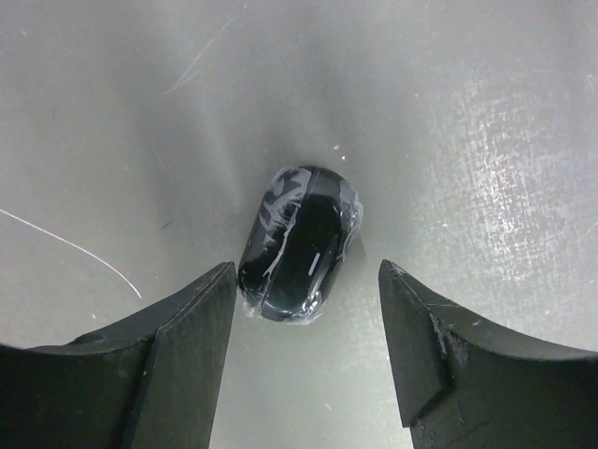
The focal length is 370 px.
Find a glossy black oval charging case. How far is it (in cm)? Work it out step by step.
Position in the image: (299, 241)
Edges: (271, 320), (327, 169)
Apparent size = sqrt((327 - 271)**2 + (320 - 169)**2) = 161 px
True size ~ 6.7 cm
Distance from the camera = focal length * true size / apparent size = 370 * 6.7 / 161 = 15.4 cm
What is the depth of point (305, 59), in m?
0.142
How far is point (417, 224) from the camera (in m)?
0.158
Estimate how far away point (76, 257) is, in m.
0.169
